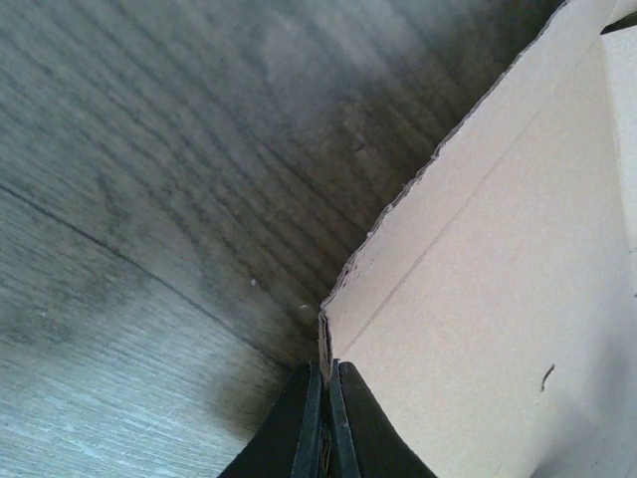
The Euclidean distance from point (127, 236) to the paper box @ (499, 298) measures 18.4 centimeters.
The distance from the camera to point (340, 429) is 6.4 centimeters.
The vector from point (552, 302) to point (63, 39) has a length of 27.8 centimeters.
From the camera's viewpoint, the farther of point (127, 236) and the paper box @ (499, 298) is the paper box @ (499, 298).
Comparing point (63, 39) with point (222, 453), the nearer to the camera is point (63, 39).
